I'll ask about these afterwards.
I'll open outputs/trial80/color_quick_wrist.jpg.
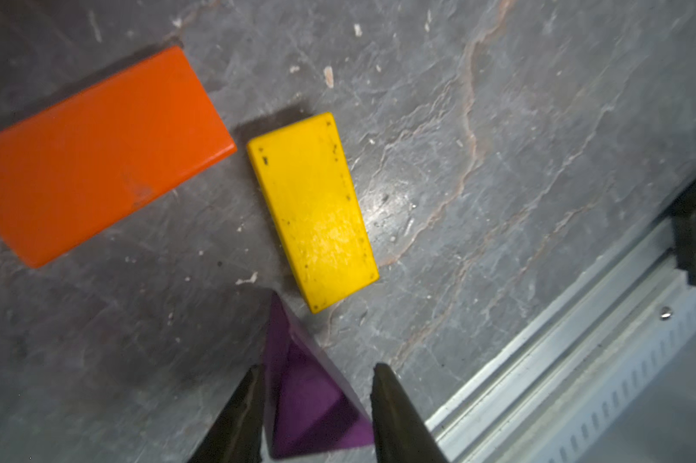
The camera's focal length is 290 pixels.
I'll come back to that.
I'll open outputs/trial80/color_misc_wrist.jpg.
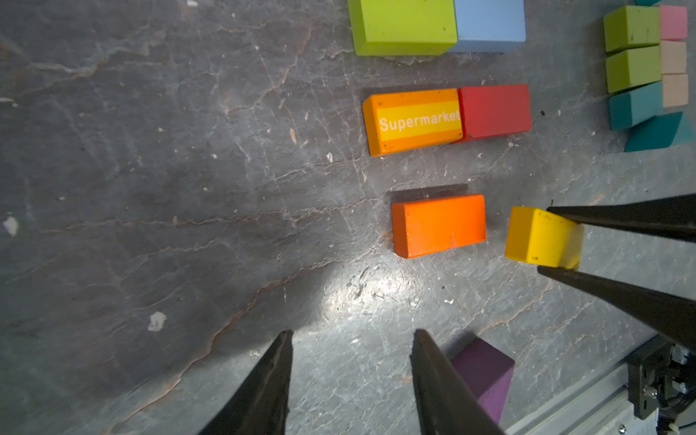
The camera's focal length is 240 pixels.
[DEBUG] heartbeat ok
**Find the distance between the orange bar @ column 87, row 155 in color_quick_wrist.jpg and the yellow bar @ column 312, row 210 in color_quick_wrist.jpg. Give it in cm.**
Around 6.2 cm.

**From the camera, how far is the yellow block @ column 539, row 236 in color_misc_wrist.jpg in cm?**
13.9 cm, roughly.

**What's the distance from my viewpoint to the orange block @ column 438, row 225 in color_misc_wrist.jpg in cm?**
About 14.4 cm from the camera.

